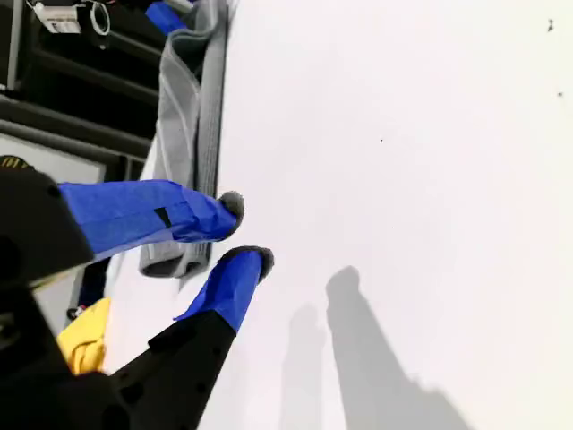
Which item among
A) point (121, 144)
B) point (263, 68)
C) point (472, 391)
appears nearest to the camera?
point (472, 391)

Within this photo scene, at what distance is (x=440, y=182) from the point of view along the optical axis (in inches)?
4.68

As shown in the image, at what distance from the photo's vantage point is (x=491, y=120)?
0.356ft

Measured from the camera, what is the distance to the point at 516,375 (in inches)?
3.51

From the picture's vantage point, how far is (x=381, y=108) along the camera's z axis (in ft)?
0.492

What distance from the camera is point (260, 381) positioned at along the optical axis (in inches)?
7.31

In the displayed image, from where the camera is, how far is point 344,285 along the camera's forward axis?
14.7cm

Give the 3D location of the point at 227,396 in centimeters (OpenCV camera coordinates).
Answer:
(-3.2, 9.5, 21.2)

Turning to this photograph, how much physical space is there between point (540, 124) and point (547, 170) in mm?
12

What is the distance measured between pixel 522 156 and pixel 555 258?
1.03 inches

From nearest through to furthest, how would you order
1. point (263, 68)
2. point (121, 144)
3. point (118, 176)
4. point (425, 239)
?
point (425, 239), point (263, 68), point (118, 176), point (121, 144)

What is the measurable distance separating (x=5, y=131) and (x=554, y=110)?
1.400 m

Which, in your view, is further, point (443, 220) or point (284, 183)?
point (284, 183)

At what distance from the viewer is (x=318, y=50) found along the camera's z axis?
20.6 cm

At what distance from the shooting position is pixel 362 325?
13.4 centimetres

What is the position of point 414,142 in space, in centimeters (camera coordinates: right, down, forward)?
(4.0, -2.4, 13.2)

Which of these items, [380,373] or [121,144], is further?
[121,144]

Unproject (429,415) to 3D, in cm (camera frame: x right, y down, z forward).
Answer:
(3.6, 5.2, 10.6)

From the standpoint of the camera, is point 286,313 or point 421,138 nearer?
point 421,138

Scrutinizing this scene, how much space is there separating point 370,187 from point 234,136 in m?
0.167

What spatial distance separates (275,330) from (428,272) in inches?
3.49

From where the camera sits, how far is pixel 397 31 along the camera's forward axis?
15.2 cm
